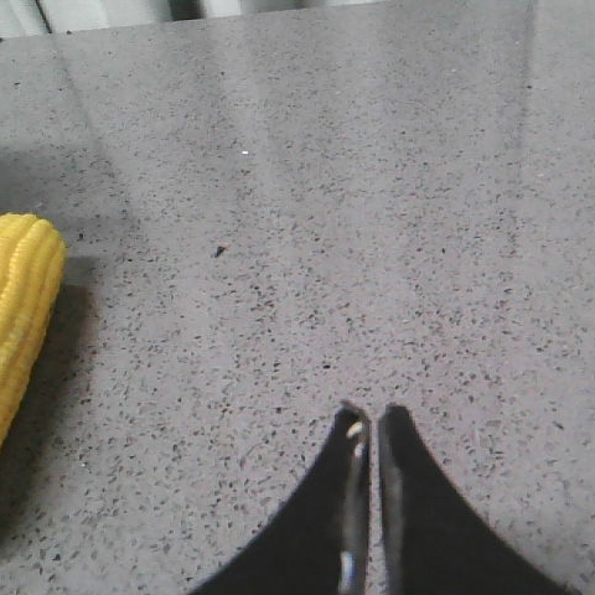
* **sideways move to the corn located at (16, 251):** left: 147 mm
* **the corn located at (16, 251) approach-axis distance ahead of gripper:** 148 mm
